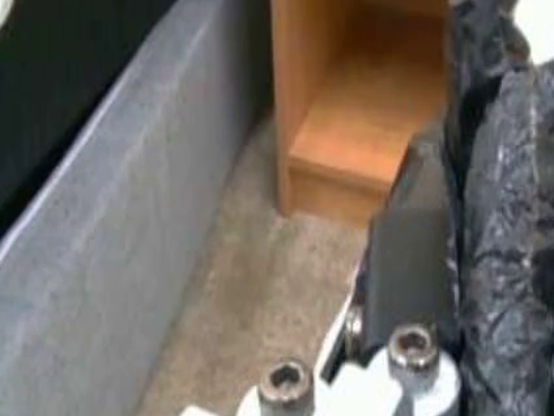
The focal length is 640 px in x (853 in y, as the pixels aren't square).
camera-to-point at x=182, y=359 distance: 65 cm
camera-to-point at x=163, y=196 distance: 61 cm
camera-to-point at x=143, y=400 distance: 62 cm
